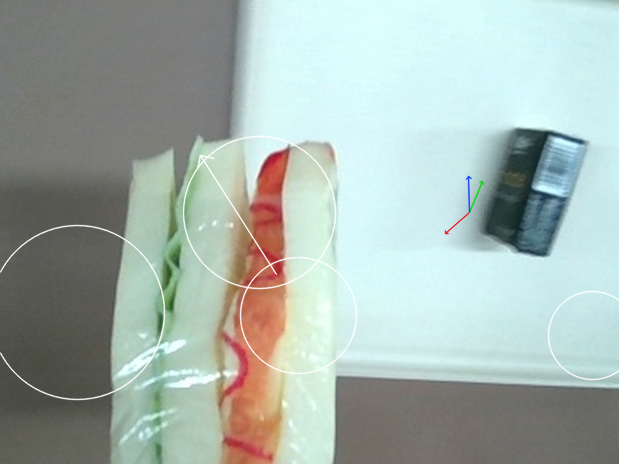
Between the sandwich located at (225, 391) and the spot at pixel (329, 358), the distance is 2 centimetres.
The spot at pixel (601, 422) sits 47 centimetres from the camera.
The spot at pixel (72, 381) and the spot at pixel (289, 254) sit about 34 centimetres from each other.
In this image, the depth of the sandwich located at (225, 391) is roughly 12 centimetres.
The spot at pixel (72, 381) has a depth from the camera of 42 centimetres.
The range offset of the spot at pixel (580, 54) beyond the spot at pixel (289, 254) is 28 centimetres.
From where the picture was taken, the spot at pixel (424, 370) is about 44 centimetres away.
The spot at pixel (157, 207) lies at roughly 14 centimetres from the camera.
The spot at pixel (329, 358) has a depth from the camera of 12 centimetres.
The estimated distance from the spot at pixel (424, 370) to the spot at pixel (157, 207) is 34 centimetres.
